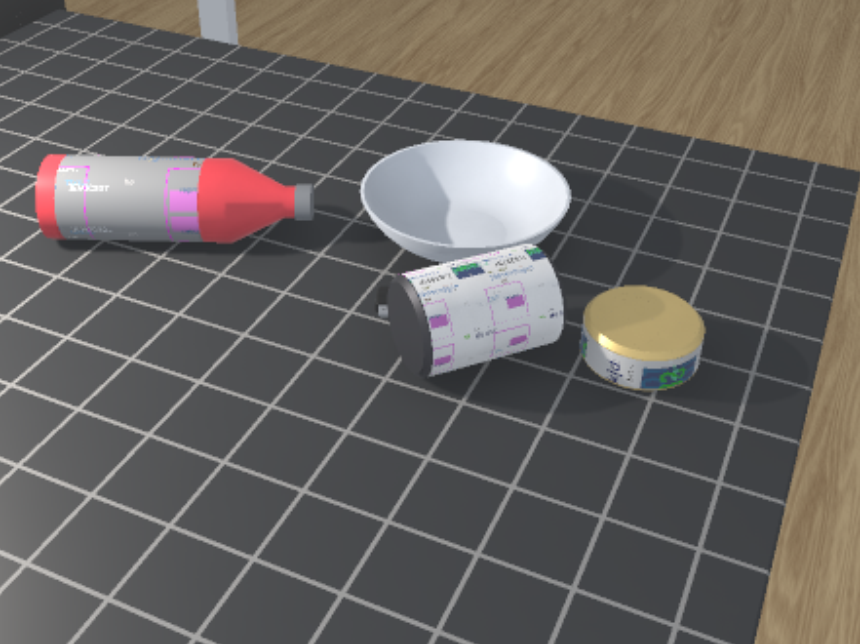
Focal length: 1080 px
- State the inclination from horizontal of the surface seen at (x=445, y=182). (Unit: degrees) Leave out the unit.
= 42
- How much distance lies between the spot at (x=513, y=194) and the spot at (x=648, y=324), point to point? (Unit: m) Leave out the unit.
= 0.22
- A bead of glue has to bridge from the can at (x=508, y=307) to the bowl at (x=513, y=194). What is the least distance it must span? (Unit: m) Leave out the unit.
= 0.02
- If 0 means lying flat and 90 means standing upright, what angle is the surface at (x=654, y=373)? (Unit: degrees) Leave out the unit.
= 90
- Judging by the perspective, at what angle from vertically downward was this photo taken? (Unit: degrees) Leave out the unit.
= 52
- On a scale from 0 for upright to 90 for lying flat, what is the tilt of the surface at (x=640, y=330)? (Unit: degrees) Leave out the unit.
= 90
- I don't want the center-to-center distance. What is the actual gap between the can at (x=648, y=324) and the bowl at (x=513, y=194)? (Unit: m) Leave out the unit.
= 0.07
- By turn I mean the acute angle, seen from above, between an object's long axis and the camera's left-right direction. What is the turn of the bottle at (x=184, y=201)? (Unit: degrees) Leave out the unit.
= 1
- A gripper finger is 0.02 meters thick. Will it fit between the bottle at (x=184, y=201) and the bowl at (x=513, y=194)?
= Yes.
